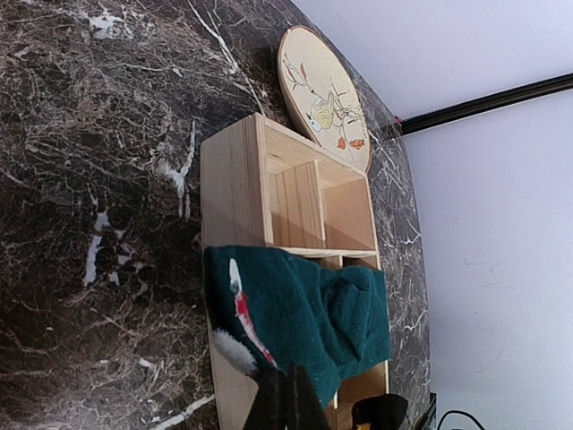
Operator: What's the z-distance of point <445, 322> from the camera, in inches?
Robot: Approx. 25.7in.
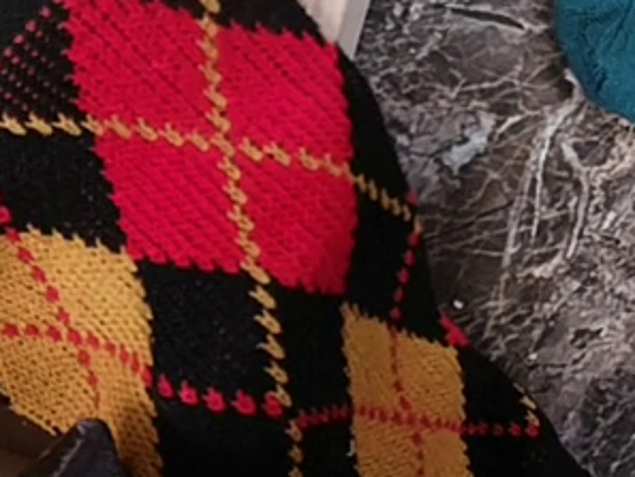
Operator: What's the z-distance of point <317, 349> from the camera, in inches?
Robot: Approx. 3.7in.
